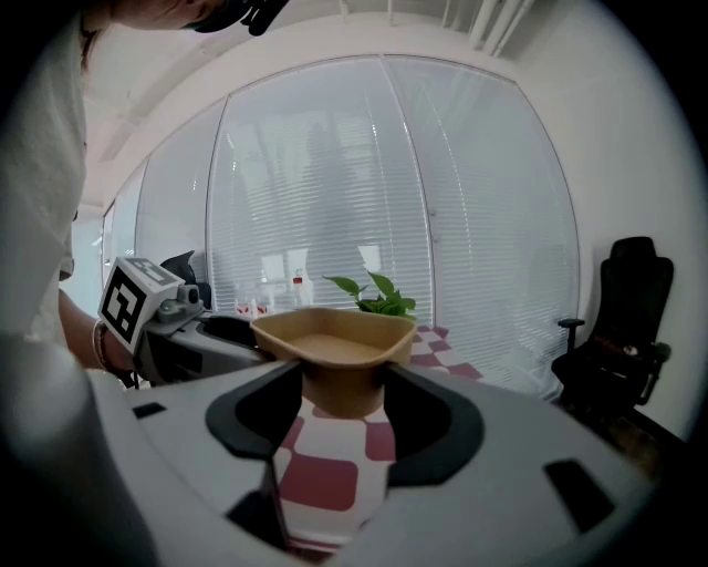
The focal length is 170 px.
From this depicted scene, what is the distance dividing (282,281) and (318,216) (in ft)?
1.028

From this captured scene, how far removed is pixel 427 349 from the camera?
1.333 feet

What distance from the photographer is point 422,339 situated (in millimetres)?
475

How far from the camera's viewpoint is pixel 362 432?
0.186 meters

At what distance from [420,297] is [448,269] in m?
0.156

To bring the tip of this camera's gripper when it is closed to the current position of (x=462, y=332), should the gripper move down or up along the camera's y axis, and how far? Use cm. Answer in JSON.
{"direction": "down", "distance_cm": 15.2}

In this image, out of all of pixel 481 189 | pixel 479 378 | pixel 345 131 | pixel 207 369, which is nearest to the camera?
pixel 207 369

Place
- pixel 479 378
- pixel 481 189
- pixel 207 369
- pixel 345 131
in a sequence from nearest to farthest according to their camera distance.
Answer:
pixel 207 369 → pixel 479 378 → pixel 481 189 → pixel 345 131

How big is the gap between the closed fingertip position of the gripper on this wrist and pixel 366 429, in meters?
0.176

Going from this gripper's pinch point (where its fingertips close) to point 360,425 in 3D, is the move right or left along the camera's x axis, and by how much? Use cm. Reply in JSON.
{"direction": "right", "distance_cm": 2.6}

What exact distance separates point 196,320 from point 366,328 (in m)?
0.188

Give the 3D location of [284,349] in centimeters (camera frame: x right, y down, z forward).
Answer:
(-4.3, 4.5, 10.6)

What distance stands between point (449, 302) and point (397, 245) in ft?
1.026

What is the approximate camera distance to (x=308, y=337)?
181 mm

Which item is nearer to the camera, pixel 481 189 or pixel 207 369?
pixel 207 369

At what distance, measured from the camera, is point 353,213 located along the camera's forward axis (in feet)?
2.084

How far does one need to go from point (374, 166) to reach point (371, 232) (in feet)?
0.936

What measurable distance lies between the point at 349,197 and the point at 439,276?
0.476 m

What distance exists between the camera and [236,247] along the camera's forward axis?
702 mm

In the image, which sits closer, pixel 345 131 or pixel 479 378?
pixel 479 378

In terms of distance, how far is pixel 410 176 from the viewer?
23.29 inches

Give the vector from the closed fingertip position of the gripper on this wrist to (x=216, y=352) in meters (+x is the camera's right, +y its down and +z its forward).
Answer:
(-0.093, -0.001, -0.003)

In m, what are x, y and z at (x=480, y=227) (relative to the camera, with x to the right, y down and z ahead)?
(0.555, -0.235, 0.567)

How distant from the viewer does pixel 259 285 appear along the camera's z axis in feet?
1.937

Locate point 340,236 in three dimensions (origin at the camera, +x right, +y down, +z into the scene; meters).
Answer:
(-0.028, -0.190, 0.650)

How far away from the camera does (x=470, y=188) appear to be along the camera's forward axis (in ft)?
1.825

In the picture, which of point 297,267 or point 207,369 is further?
point 297,267
